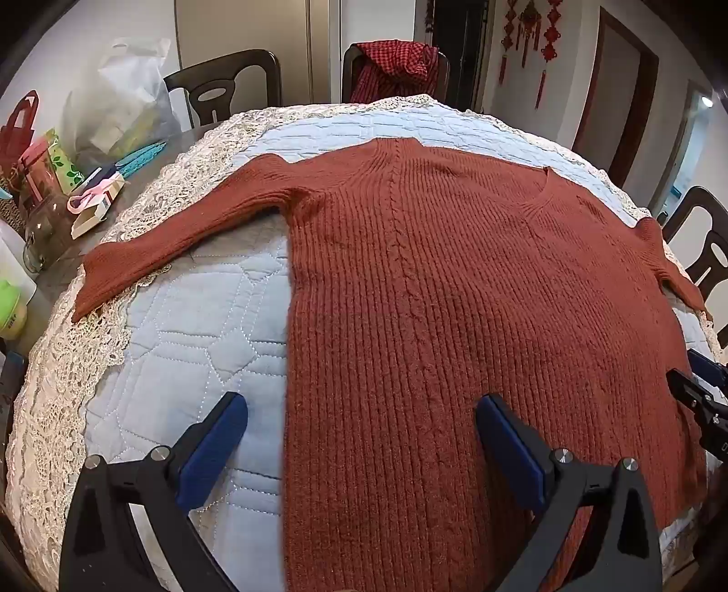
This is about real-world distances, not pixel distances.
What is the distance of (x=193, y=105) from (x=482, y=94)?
3.359 meters

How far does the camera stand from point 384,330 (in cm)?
12.4

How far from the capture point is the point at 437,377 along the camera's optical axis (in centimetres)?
11.2

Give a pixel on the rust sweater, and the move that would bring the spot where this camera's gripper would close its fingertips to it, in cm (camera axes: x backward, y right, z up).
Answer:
[455,296], offset (-0.6, 4.9, 4.3)

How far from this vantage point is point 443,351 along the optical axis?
0.120 meters

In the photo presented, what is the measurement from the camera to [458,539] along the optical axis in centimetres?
7.2

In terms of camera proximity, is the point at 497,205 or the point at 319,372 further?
the point at 497,205

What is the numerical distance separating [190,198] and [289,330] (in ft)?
0.669

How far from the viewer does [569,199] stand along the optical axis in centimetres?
23.0

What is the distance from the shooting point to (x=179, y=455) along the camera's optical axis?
6.2 centimetres

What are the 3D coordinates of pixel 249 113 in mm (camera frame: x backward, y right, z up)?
(-458, -238, 431)

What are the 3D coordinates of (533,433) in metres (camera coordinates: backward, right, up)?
(-0.075, 0.058, -0.040)

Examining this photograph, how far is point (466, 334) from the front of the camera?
12.3 centimetres

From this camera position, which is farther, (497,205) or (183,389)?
(497,205)

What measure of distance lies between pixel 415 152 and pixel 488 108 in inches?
138.48

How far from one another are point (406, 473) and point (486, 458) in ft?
0.105

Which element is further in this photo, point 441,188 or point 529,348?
point 441,188

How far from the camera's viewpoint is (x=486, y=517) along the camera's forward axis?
0.251 ft
